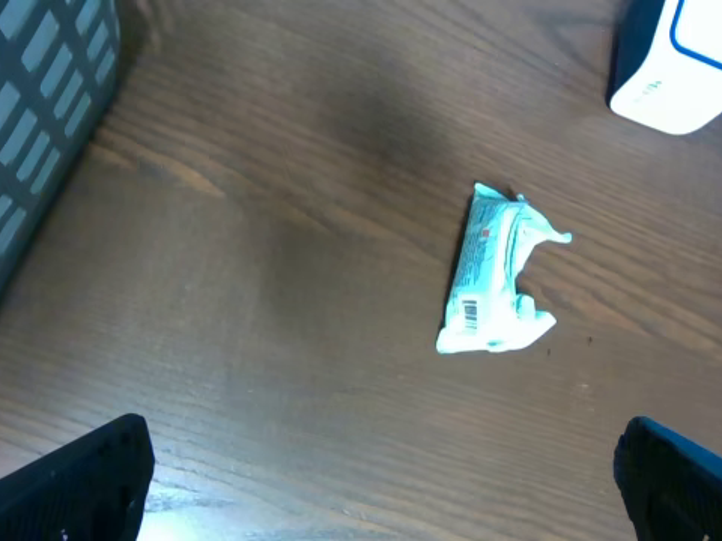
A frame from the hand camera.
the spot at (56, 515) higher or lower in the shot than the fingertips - Lower.
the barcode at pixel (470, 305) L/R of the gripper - Right.
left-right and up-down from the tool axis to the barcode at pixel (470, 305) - 6 cm to the right, then 10 cm down.
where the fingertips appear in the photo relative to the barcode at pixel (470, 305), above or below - Below.
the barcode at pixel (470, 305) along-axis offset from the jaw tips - 22 cm.
